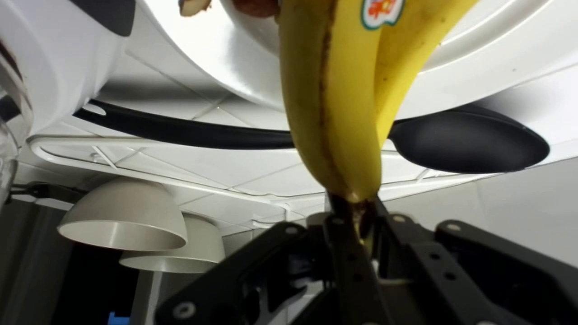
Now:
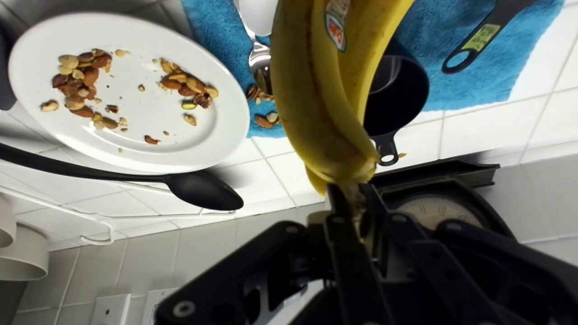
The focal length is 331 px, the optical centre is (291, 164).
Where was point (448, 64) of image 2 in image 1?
out of view
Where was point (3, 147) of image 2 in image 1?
[146, 118]
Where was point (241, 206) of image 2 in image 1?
[535, 160]
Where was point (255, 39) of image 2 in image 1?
out of view
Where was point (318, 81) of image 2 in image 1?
moved
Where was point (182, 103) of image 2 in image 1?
out of view
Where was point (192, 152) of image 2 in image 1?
[475, 59]
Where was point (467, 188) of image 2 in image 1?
out of view
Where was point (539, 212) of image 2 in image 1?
out of view
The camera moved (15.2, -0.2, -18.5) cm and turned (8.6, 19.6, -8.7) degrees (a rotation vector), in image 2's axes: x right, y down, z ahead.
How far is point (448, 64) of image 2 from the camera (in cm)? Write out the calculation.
Same point in image 1: out of view, so can't triangulate
Depth by eye ≈ 28.6 cm
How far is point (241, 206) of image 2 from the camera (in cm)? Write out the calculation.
Same point in image 1: (535, 160)
Lens distortion: small
With the camera's turn undone = (535, 160) rotated by (-8.6, -19.6, 8.7) degrees = (388, 231)
Shift in x = 388 - 241 = 147 px
Pixels from centre = 388 - 291 = 97 px
Depth = (focal length · move right - pixels from centre · move ahead) / shift = (331 · 15.2 - 97 · (-18.5)) / 147 = (5031.2 - (-1794.5)) / 147 = 6825.7 / 147 = 46.4 cm
